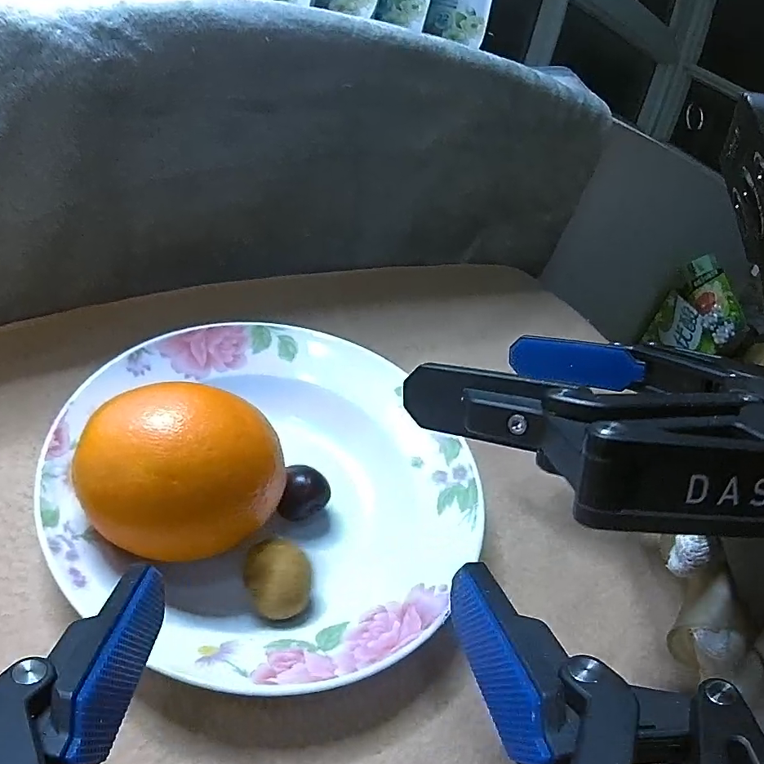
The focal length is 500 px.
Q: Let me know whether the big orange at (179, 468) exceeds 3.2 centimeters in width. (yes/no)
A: Yes
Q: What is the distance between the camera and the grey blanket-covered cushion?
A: Roughly 17.3 centimeters
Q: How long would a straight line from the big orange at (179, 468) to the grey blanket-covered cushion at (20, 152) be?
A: Roughly 16.7 centimeters
